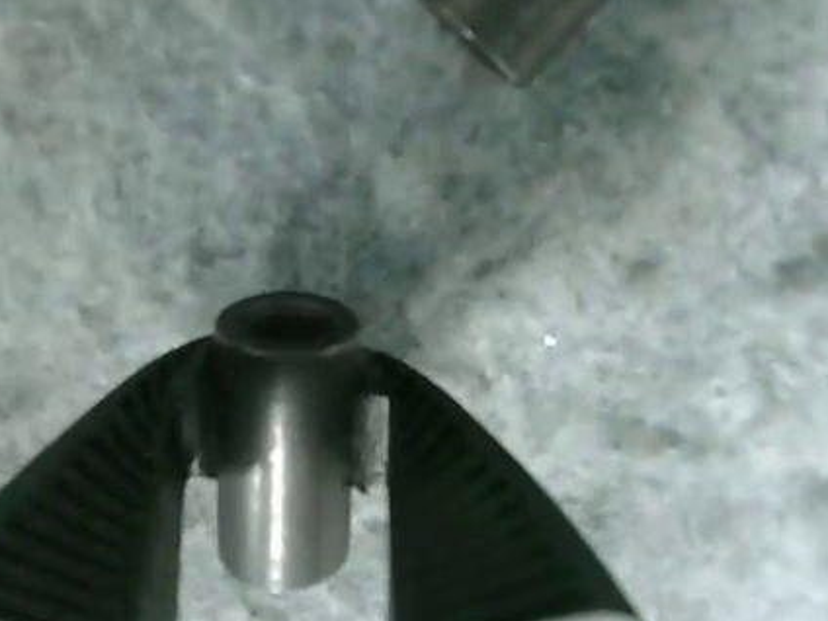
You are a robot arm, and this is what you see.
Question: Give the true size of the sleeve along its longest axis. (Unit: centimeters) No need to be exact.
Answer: 4 centimetres

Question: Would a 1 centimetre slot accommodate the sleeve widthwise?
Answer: No

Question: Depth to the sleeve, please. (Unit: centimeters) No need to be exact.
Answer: 11 centimetres

